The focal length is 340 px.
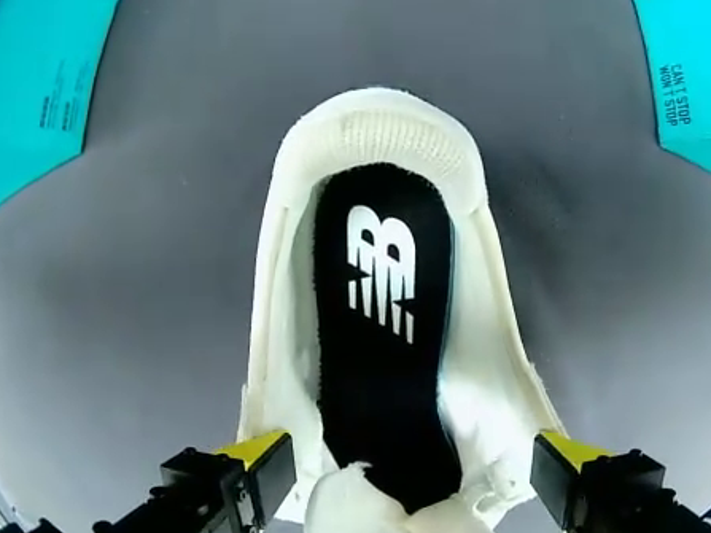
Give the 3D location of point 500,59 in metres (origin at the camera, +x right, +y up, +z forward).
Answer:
(0.078, 0.128, 0.159)

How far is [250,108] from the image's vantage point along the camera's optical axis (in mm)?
166

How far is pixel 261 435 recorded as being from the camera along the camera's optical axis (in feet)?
0.318

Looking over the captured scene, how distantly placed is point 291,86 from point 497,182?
0.412 feet

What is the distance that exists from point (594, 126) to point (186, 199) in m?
0.252

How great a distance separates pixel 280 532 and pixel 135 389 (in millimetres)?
166

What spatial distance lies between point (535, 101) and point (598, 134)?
51mm

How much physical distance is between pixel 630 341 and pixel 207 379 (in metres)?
0.305

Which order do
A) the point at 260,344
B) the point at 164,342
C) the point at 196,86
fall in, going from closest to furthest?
1. the point at 260,344
2. the point at 196,86
3. the point at 164,342

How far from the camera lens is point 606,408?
0.195m

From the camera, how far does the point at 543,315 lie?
0.183 meters

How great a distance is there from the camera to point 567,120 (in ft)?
0.537

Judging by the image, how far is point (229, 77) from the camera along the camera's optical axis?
163mm

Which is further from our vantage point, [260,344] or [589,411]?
[589,411]

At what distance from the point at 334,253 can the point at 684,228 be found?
0.894 feet

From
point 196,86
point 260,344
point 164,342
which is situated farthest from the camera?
point 164,342

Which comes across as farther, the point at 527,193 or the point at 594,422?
the point at 594,422

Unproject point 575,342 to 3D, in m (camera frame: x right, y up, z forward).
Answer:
(0.147, -0.048, 0.186)

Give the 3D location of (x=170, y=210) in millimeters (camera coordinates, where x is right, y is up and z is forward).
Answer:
(-110, 36, 175)

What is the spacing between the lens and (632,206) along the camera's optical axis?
17.0 cm

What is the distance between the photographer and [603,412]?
0.196 m

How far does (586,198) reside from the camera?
171mm

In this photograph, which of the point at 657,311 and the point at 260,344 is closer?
the point at 260,344
